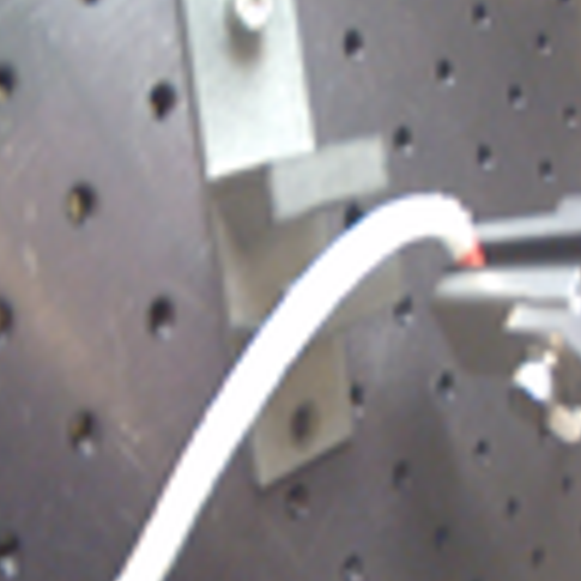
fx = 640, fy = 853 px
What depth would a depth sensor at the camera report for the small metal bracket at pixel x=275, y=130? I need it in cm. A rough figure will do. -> 14cm.
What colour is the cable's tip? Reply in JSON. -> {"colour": "red"}
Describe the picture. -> A white cable with a red tip curves over a dark board full of holes, passing in front of a pale metal bracket towards metal parts on the right.
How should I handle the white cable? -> Grip it gently along its length and avoid bending it sharply or pulling on its red-tipped end.
